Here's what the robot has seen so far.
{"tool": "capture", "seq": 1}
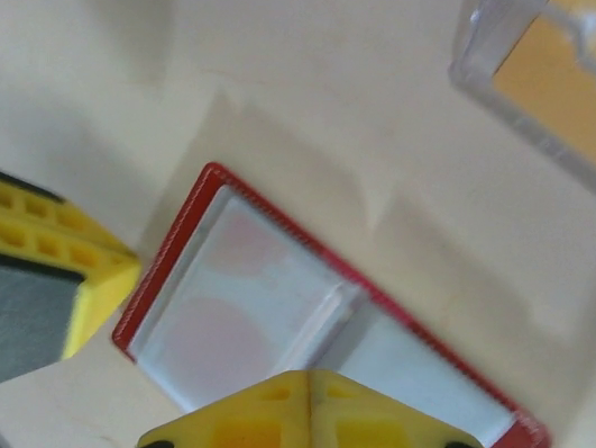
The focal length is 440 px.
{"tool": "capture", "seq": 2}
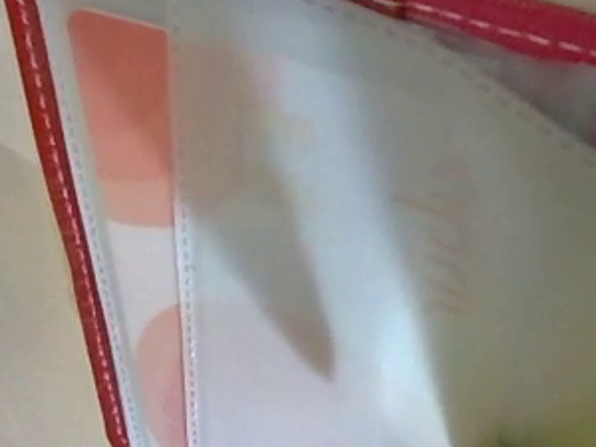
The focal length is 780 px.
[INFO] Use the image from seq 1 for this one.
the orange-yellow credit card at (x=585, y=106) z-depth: 119 mm
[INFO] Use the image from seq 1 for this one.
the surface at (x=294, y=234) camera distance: 171 mm
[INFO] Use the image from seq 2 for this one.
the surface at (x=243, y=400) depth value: 117 mm
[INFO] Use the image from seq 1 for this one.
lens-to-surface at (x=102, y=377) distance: 223 mm
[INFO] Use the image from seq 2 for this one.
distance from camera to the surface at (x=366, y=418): 100 mm
